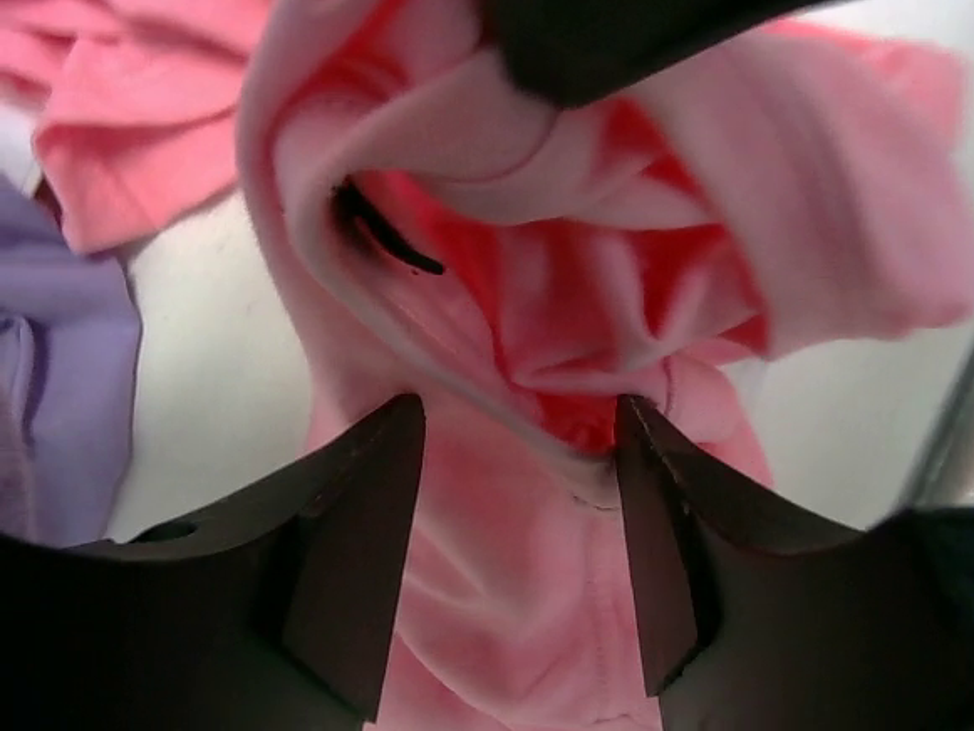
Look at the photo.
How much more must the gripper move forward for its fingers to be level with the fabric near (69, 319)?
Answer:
Roughly 4.3 cm.
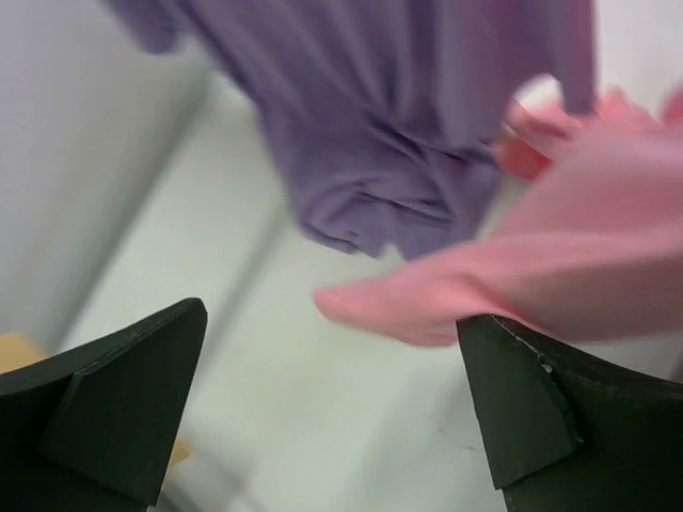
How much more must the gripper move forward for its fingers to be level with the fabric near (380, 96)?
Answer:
Roughly 33.0 cm.
